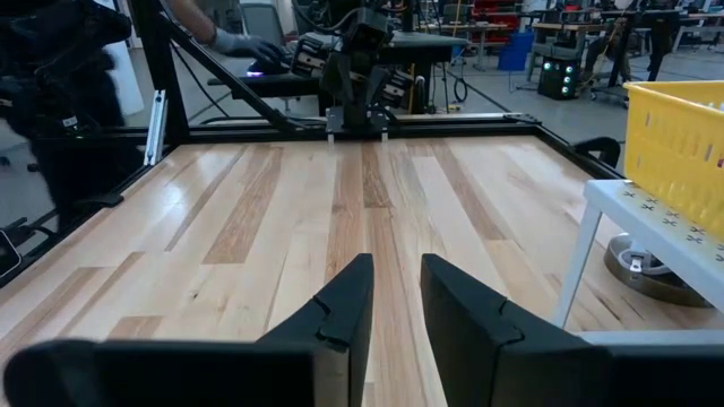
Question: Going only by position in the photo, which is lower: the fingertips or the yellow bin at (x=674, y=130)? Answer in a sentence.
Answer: The fingertips are lower in the photo.

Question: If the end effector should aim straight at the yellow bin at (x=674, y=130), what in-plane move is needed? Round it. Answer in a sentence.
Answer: Move 6 in right and 1 in up.

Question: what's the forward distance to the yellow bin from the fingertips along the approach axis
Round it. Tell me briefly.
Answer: 4 in more.

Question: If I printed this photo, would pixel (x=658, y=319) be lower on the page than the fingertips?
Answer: Yes.

